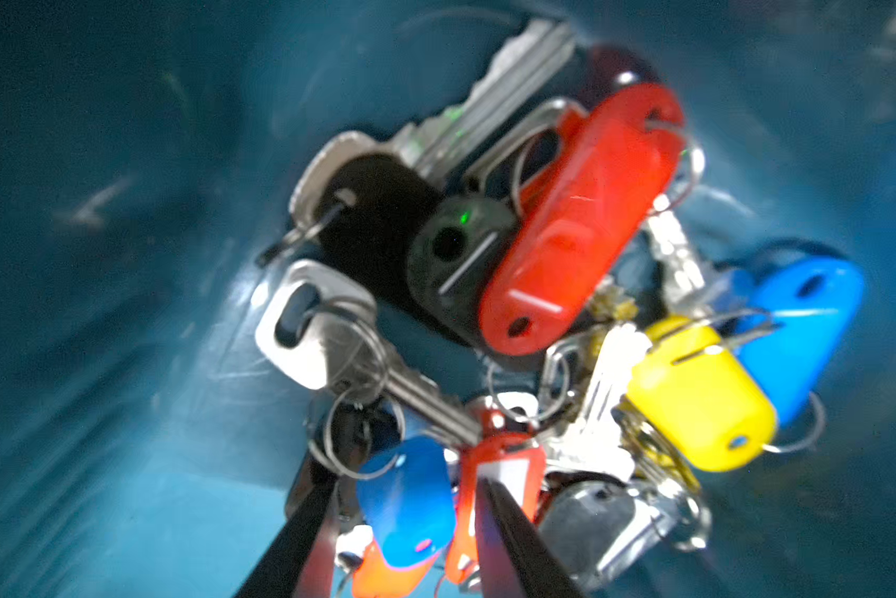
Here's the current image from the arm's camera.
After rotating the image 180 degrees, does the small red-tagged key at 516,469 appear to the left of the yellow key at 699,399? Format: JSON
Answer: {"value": "no"}
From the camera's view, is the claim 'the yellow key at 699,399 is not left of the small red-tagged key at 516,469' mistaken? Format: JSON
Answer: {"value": "no"}
